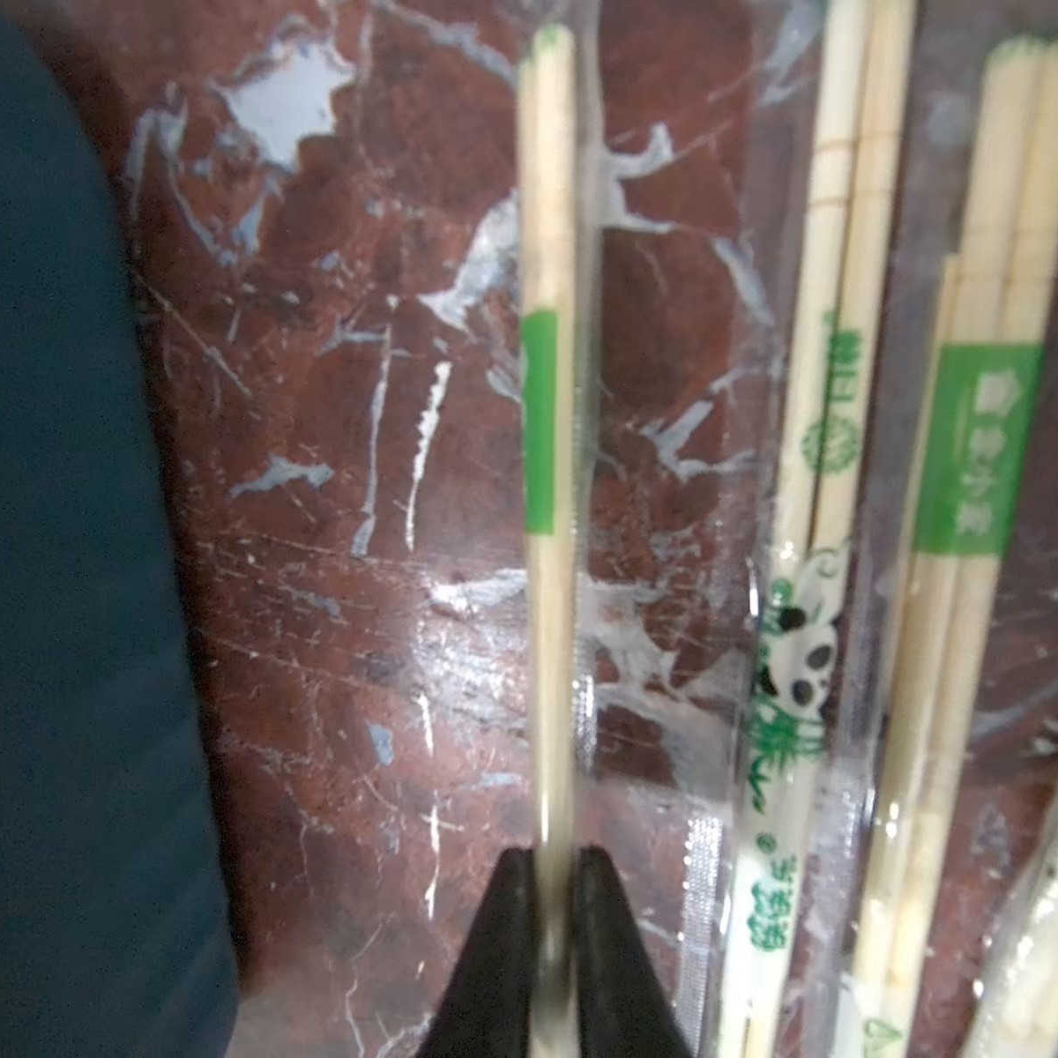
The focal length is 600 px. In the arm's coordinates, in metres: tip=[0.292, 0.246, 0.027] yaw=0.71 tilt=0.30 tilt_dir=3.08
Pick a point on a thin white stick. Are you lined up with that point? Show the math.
Thin white stick: at (547, 68)
Spot straight below the gripper: (579, 788)
Error right in the picture ≈ -0.004 m
Error up in the picture ≈ 0.109 m
Picture right, in the arm's axes = (cos(yaw), sin(yaw)) = (cos(0.71), sin(0.71)) = (0.758, 0.652)
Picture up, in the arm's axes = (-sin(yaw), cos(yaw)) = (-0.652, 0.758)
Move = error right · picture right + error up · picture up = -0.004 · (0.758, 0.652) + 0.109 · (-0.652, 0.758) = (-0.074, 0.080) m
New position = tip + move = (0.292, 0.246) + (-0.074, 0.080) = (0.218, 0.326) m
Length of the move = √((-0.074)² + 0.080²) = 0.109 m
Lined up (within 0.02 m)? 0.109 ≥ 0.02, so no
